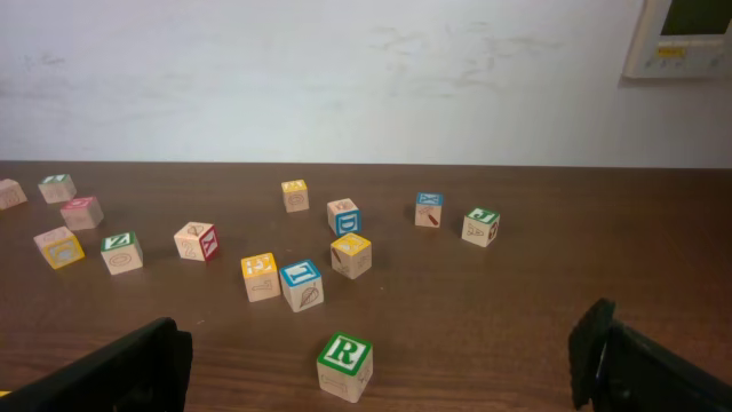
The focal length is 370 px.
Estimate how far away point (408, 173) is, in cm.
59.6
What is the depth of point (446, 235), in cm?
44.0
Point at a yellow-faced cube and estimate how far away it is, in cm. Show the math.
Pixel: (57, 244)
Edge pixels: (51, 231), (67, 263)
Span in the image = sqrt((67 - 51)^2 + (263 - 231)^2) = 36 px
Real span: about 3.8 cm
Distance = focal length * real span / span in the image = 370 * 3.8 / 36 = 39.1 cm
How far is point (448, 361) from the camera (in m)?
0.29
